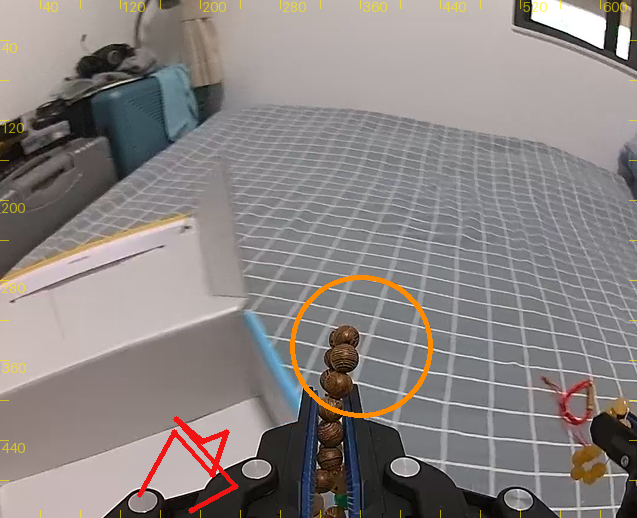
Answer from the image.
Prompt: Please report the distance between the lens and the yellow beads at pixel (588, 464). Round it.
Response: From where the picture was taken, the yellow beads at pixel (588, 464) is about 14 cm away.

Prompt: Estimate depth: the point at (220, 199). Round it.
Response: The distance between the lens and the point at (220, 199) is 30 cm.

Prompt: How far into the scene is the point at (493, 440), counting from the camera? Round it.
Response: The point at (493, 440) has a depth from the camera of 30 cm.

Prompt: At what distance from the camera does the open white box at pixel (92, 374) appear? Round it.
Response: Along the camera's viewing axis, the open white box at pixel (92, 374) is 23 cm out.

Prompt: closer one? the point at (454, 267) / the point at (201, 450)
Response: For the point at (454, 267) versus the point at (201, 450), closer to the camera is the point at (201, 450).

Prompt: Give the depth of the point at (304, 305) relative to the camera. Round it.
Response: The estimated depth of the point at (304, 305) from the camera is 47 cm.

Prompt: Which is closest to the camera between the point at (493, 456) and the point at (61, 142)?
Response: Between the point at (493, 456) and the point at (61, 142), the lens is nearest to the point at (493, 456).

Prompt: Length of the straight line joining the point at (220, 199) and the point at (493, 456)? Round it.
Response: As the crow flies, the point at (220, 199) to the point at (493, 456) is 34 cm.

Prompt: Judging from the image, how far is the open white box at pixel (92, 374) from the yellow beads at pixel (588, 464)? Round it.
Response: In the real scene, the open white box at pixel (92, 374) and the yellow beads at pixel (588, 464) are separated by 34 cm, point to point.

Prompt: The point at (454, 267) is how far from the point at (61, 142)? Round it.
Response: From the point at (61, 142) to the point at (454, 267) it is 98 cm.

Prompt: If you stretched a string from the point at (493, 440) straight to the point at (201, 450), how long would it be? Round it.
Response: Measured point to point, the point at (493, 440) and the point at (201, 450) are 28 cm apart.

